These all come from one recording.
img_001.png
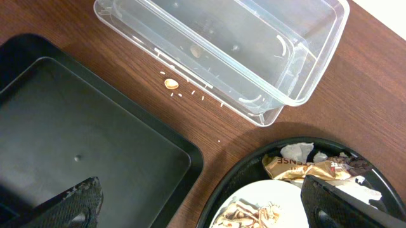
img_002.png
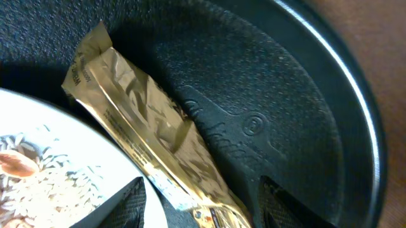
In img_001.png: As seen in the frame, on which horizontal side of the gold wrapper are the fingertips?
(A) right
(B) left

(B) left

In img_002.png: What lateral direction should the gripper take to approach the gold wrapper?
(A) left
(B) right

(A) left

